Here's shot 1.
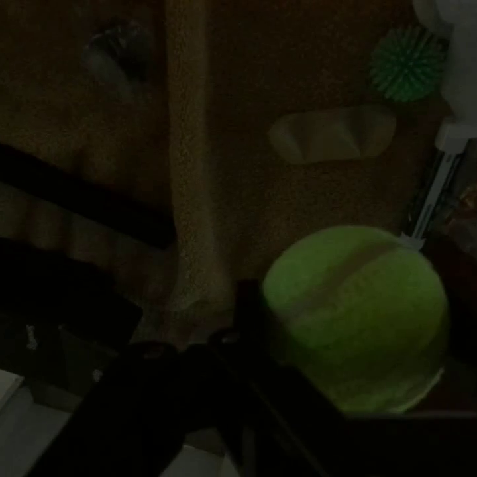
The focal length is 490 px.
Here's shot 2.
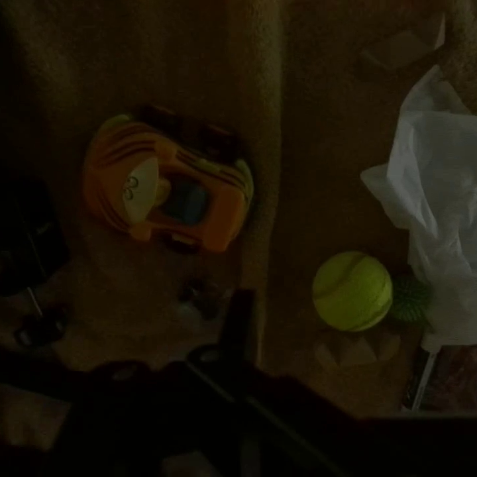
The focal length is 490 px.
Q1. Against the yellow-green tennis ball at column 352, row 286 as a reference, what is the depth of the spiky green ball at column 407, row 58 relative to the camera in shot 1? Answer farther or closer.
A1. farther

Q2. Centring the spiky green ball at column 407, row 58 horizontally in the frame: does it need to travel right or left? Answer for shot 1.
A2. left

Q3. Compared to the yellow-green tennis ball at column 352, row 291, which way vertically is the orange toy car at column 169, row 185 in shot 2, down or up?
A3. up

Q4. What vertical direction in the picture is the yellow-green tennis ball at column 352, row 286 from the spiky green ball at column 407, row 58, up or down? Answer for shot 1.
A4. down

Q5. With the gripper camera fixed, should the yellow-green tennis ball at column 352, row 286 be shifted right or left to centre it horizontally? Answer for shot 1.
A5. left

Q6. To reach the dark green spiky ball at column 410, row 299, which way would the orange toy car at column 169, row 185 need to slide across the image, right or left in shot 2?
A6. right

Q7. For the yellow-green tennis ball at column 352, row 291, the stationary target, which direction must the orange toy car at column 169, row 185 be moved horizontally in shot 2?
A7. right

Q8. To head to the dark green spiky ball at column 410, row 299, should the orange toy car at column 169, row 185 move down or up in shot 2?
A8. down

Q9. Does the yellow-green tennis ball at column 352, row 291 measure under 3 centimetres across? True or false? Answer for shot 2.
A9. false

